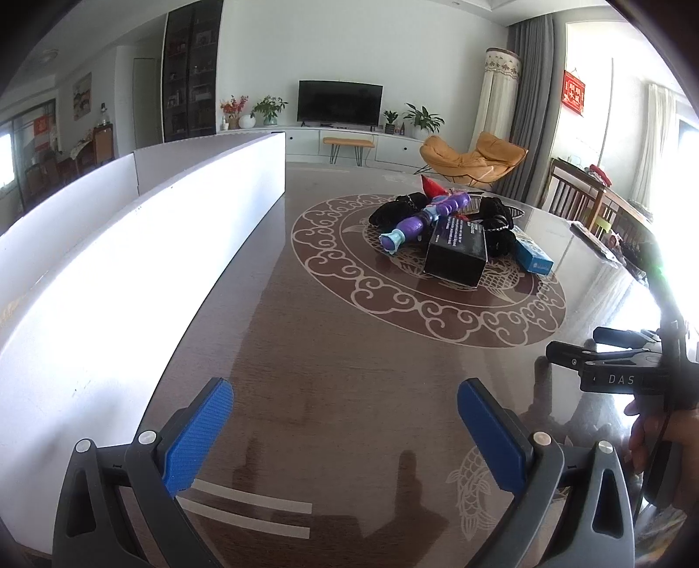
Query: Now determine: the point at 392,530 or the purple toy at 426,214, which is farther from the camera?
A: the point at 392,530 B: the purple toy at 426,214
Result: B
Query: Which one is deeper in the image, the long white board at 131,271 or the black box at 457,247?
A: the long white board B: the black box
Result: B
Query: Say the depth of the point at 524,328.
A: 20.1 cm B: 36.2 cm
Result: A
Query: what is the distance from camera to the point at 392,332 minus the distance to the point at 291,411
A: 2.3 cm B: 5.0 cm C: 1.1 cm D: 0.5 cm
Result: B
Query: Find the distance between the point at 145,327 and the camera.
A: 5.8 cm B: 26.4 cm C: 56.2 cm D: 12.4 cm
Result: D
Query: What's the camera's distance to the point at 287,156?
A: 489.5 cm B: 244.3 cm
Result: B
